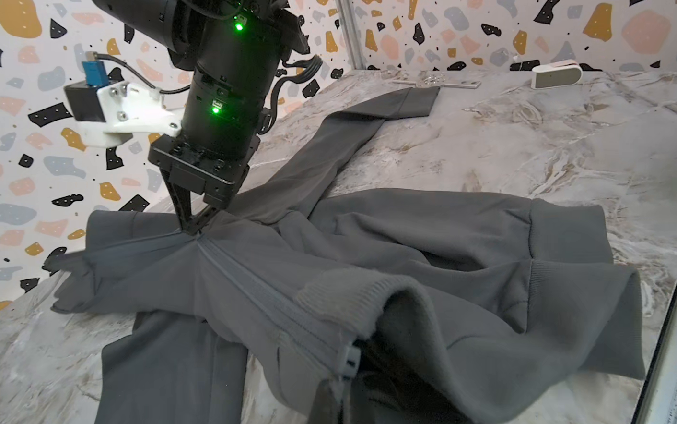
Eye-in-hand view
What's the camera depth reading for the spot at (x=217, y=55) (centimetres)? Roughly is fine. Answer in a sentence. Its depth is about 23 centimeters.
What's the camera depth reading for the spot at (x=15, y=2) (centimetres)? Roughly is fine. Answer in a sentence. Its depth is about 47 centimeters.
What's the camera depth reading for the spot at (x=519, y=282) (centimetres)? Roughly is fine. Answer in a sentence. Its depth is about 26 centimeters.
